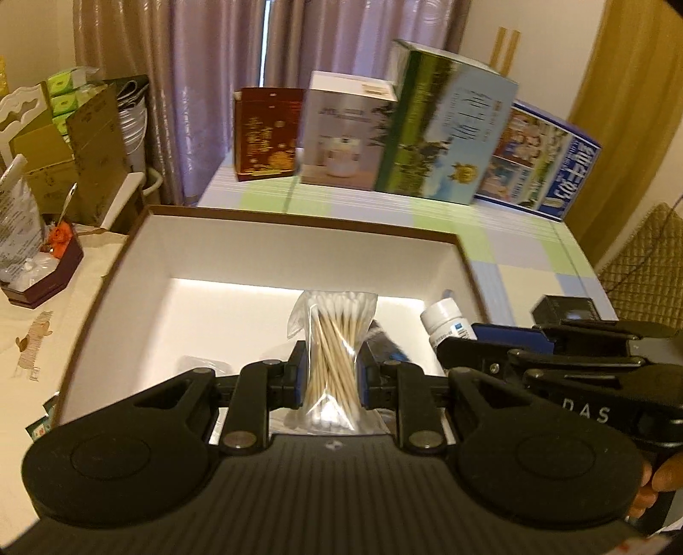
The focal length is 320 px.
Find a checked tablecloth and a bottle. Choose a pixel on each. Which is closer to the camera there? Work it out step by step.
Checked tablecloth: at (504, 238), depth ≈ 54.2 cm
Bottle: at (446, 322), depth ≈ 17.3 cm
Compare the depths: 17.3 < 54.2
Answer: bottle
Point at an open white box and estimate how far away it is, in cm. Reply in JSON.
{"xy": [273, 247], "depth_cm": 33.7}
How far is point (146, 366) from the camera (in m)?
0.290
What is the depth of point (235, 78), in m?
1.185
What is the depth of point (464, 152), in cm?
50.3
